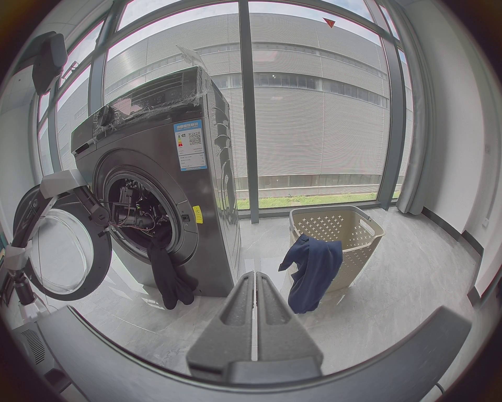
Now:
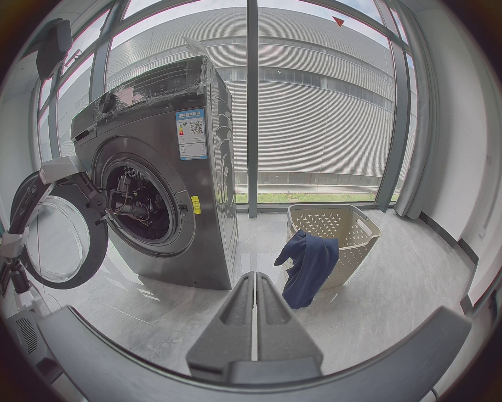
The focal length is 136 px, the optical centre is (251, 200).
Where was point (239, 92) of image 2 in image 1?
[235, 98]
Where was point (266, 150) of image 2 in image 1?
[265, 155]
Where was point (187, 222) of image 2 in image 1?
[190, 231]
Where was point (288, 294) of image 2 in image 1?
[294, 298]
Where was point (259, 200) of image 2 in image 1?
[260, 205]
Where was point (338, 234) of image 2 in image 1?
[341, 236]
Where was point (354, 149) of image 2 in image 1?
[353, 149]
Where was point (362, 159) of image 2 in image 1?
[361, 159]
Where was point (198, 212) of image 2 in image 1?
[200, 221]
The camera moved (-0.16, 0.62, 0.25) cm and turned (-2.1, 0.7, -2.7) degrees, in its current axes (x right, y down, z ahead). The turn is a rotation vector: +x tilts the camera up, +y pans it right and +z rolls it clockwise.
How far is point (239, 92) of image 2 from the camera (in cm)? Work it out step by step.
Match in image 1: (235, 98)
Lens distortion: too large to triangulate
Depth: about 80.7 cm
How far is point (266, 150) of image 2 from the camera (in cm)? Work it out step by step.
Match in image 1: (265, 155)
Lens distortion: small
Corrected for the turn = (265, 155) rotated by (2.1, -0.7, 2.7) degrees = (266, 150)
Parallax in x = 266 - 266 = 0 px, too small to triangulate
Depth: about 104.3 cm
